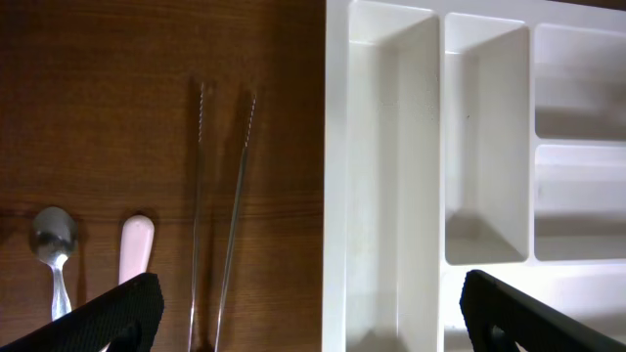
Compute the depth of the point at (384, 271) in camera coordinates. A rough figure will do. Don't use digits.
two hundred eighty-one millimetres

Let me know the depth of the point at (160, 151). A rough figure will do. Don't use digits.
two hundred forty-nine millimetres

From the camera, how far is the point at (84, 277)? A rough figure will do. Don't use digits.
two hundred thirty-seven millimetres

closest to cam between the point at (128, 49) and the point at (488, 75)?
the point at (128, 49)

